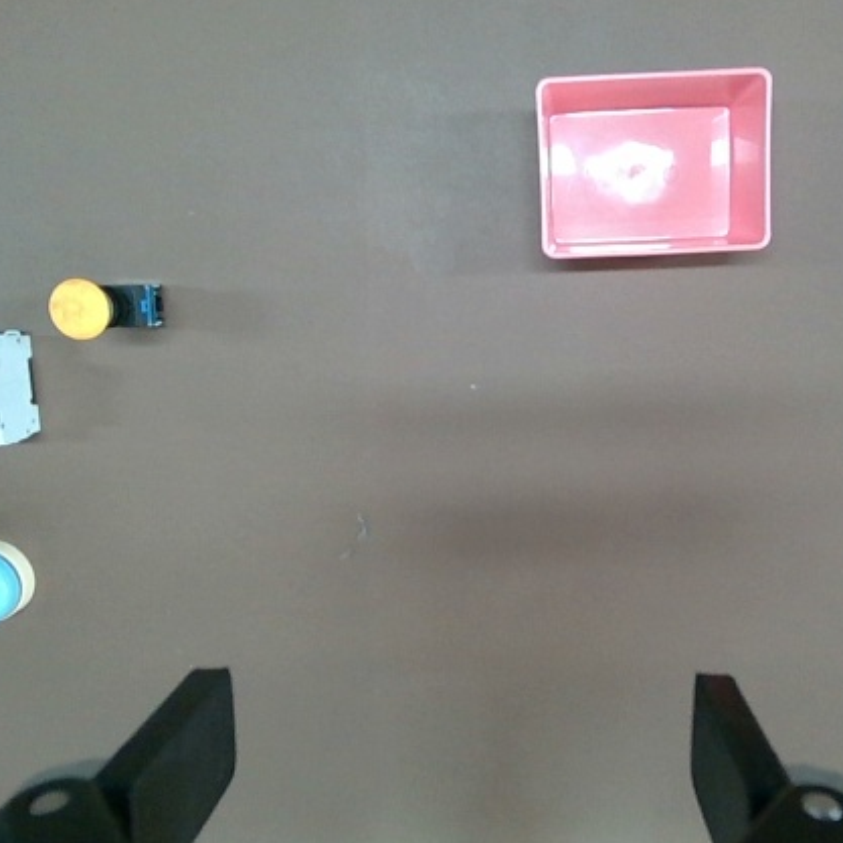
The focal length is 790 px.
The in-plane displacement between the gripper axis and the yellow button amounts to 26.8 cm left and 8.8 cm up.
